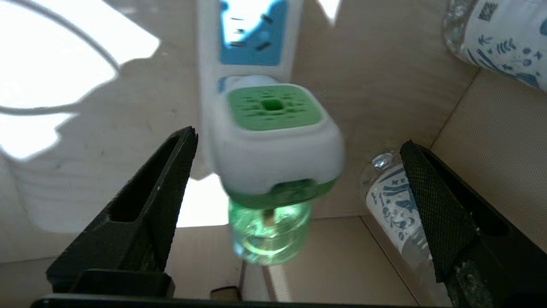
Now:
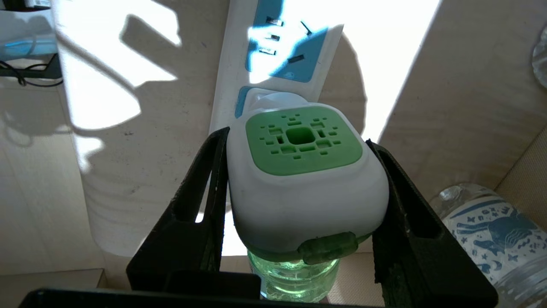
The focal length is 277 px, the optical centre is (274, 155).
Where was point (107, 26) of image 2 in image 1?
out of view
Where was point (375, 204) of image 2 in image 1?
moved
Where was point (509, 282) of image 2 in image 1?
[419, 235]
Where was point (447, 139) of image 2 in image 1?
[373, 108]
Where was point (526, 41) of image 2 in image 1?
[436, 12]
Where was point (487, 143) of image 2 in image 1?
[413, 111]
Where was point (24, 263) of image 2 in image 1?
out of view
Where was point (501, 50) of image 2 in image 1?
[413, 20]
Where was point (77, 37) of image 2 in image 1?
out of view
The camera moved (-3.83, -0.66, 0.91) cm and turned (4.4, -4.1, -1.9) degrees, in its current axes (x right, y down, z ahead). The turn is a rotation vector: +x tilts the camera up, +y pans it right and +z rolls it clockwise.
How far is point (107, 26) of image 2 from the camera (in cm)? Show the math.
In image 1: out of view, so can't triangulate
Depth ≈ 13.9 cm
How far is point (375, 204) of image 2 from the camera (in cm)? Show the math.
In image 1: it moved, so can't triangulate
Depth ≈ 8.0 cm
